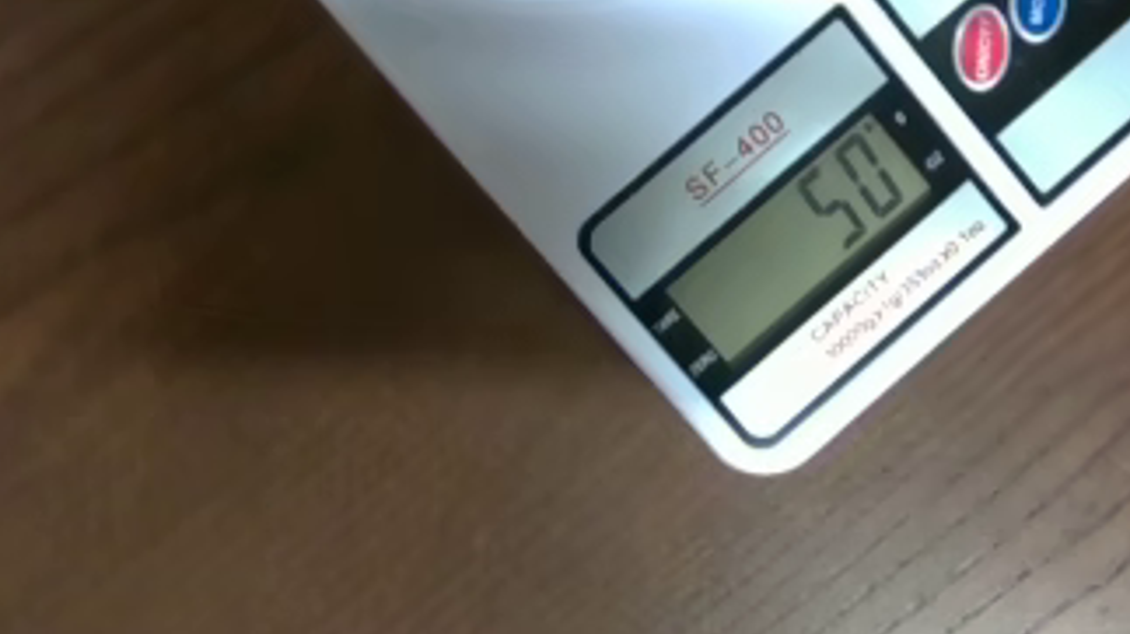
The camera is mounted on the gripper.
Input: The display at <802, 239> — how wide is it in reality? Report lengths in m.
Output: 0.019 m
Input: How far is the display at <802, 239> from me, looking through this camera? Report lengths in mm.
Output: 217 mm from the camera.
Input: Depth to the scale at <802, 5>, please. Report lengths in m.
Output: Around 0.214 m.
